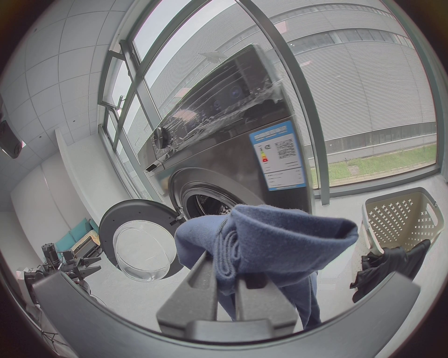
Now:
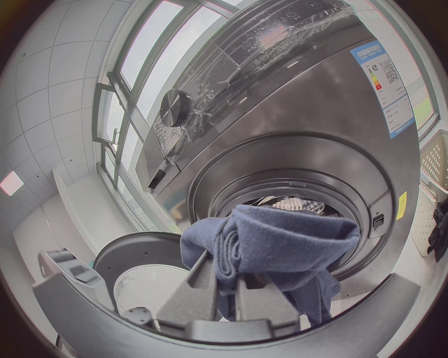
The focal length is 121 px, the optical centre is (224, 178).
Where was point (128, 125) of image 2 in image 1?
[134, 96]
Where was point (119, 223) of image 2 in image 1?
[114, 185]
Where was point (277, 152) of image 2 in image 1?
[207, 177]
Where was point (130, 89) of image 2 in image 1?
[140, 60]
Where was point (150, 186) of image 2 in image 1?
[147, 169]
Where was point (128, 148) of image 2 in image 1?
[131, 115]
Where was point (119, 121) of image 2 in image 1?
[125, 90]
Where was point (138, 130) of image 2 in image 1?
[142, 101]
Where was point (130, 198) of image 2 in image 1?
[126, 162]
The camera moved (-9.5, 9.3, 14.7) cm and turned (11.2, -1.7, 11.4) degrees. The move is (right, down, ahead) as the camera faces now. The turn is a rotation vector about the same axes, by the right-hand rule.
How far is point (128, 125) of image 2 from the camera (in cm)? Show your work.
Same point in image 1: (134, 96)
Lens distortion: too large to triangulate
Estimated depth ≈ 141.0 cm
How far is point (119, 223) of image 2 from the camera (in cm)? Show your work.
Same point in image 1: (114, 185)
Lens distortion: too large to triangulate
Estimated depth ≈ 262.1 cm
